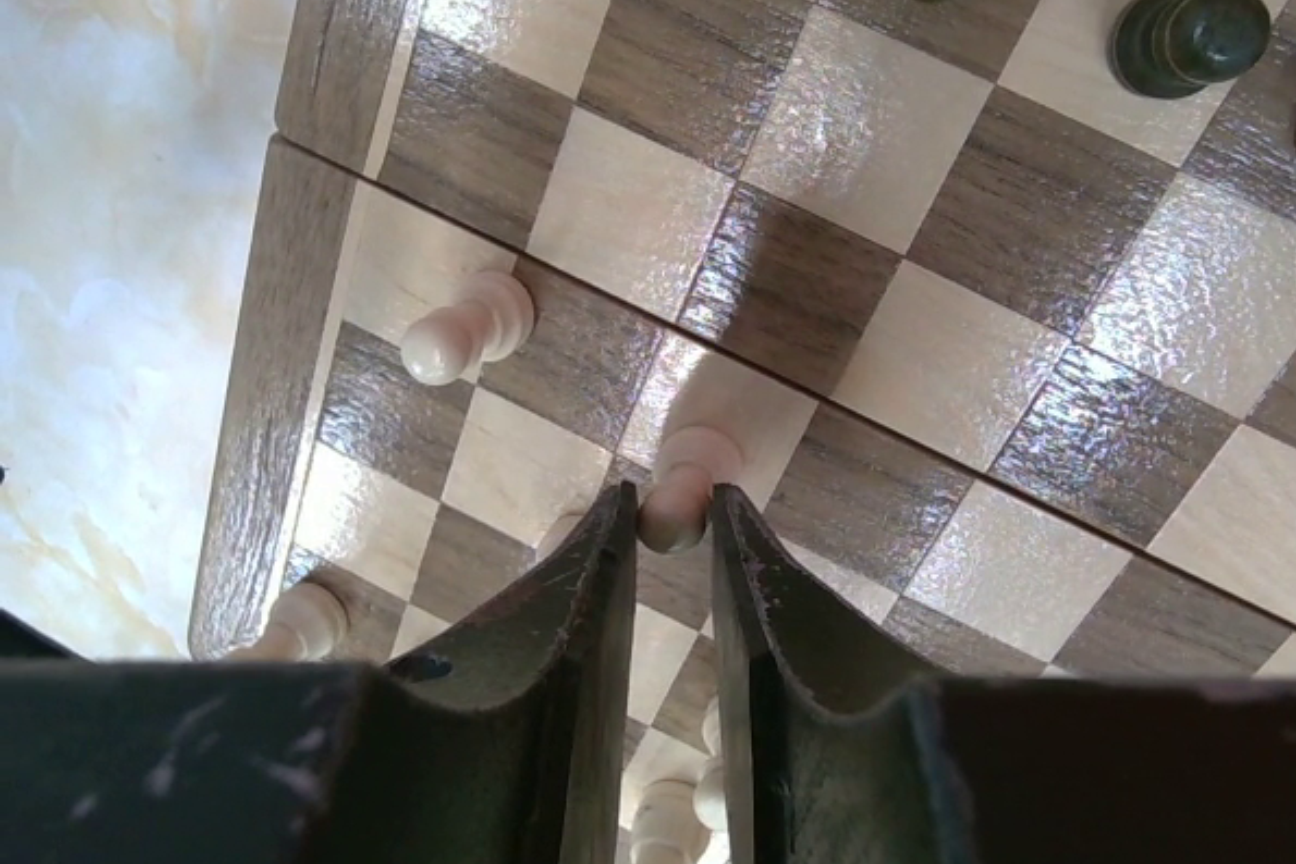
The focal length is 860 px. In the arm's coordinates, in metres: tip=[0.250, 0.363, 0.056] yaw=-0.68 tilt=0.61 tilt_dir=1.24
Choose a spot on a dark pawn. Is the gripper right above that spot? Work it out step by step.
Dark pawn: pixel (1183, 40)
Spot straight below the gripper: (675, 505)
Error right in the image ≈ 0.066 m
Error up in the image ≈ 0.075 m
Image right, in the arm's axes = (cos(yaw), sin(yaw)) = (cos(-0.68), sin(-0.68)) = (0.778, -0.629)
Image up, in the arm's axes = (-sin(yaw), cos(yaw)) = (0.629, 0.778)
Move = error right × image right + error up × image up = 0.066 × (0.778, -0.629) + 0.075 × (0.629, 0.778) = (0.099, 0.017) m
New position = tip + move = (0.250, 0.363) + (0.099, 0.017) = (0.349, 0.380) m
Distance to move = √(0.099² + 0.017²) = 0.100 m
Lined up (within 0.02 m)? 0.100 ≥ 0.02, so no
